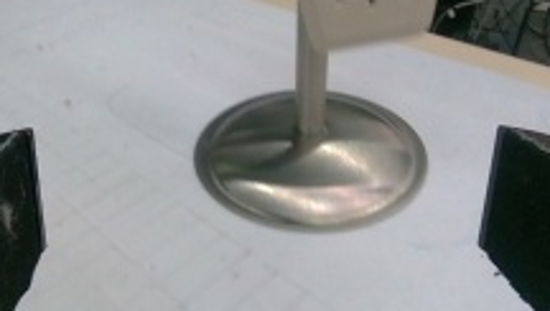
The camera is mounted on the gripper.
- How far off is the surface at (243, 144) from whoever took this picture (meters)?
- roughly 0.367 meters
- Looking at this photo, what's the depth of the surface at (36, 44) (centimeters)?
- roughly 50.9 centimeters
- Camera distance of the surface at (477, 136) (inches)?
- roughly 15.0 inches
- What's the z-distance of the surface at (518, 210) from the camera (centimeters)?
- roughly 9.6 centimeters
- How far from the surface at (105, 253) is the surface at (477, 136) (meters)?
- roughly 0.248 meters
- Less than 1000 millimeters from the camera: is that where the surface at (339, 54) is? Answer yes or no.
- yes
